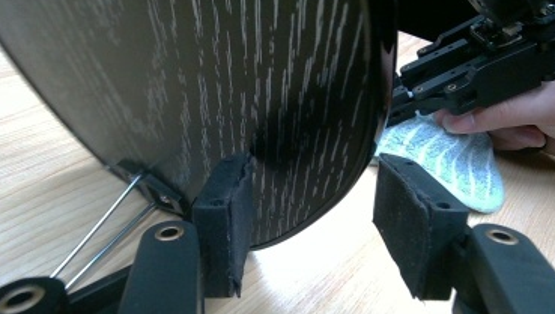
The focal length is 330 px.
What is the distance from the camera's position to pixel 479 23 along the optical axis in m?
0.223

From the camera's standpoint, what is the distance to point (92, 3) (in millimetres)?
106

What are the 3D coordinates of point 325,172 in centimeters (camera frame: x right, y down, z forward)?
(1.5, 0.5, 10.2)

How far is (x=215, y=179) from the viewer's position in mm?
85

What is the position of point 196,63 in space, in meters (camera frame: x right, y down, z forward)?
(-0.024, -0.027, 0.096)

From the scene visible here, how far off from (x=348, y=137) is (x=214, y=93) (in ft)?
0.155

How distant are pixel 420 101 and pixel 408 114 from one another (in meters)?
0.013

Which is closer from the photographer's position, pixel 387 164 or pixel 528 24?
pixel 387 164

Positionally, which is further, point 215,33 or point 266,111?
point 266,111

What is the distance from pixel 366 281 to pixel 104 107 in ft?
0.516

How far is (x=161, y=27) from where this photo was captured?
0.093 metres

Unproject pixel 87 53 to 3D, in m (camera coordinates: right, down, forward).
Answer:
(-0.080, -0.044, 0.138)

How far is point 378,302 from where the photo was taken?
15.8 centimetres

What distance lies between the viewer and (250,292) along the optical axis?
0.156 m

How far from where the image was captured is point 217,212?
0.070 meters

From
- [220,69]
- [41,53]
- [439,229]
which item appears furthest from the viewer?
[41,53]

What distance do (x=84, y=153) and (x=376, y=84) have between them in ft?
0.679

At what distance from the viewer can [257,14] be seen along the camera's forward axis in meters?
0.079

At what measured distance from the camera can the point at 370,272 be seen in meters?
0.171

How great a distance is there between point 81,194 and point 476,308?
0.663ft

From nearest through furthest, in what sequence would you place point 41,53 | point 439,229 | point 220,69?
point 439,229
point 220,69
point 41,53

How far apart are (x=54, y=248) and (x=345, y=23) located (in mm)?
175

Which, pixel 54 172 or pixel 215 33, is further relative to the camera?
pixel 54 172
